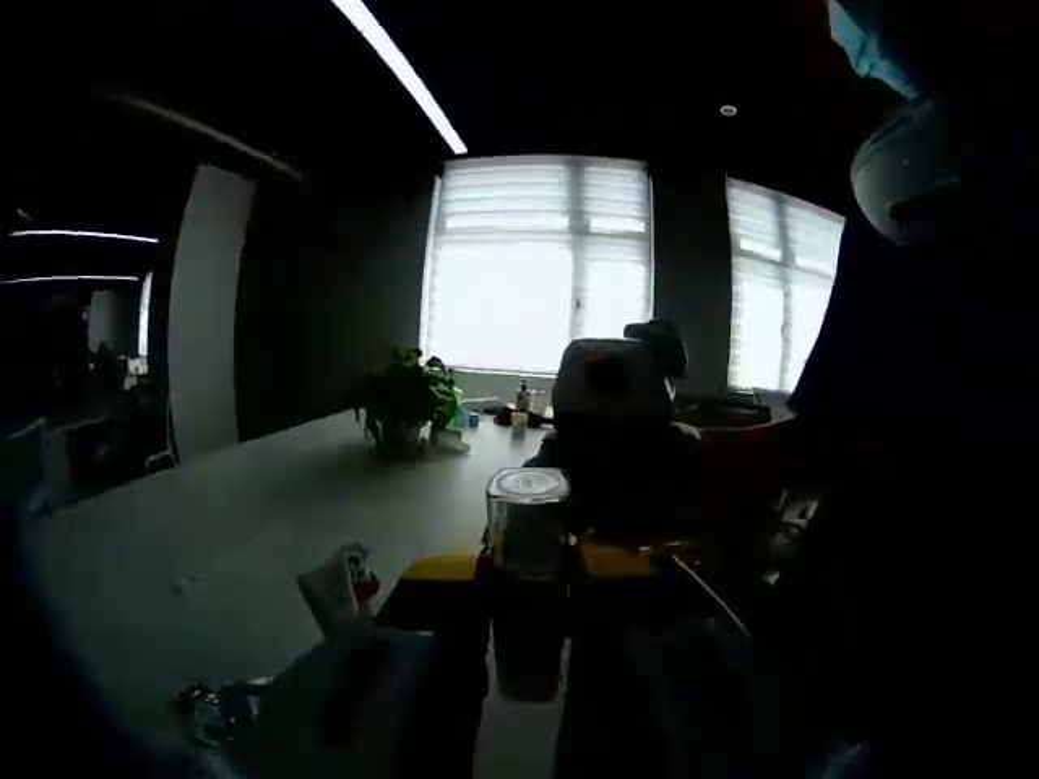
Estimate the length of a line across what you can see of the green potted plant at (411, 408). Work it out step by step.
Real size ≈ 28.3 cm
Opposite edges: (382, 370), (433, 436)
Size in the image = √((433 − 382)² + (436 − 370)²) = 83 px
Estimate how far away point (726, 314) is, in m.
2.232
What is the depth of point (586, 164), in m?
2.286
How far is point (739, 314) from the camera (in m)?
2.251
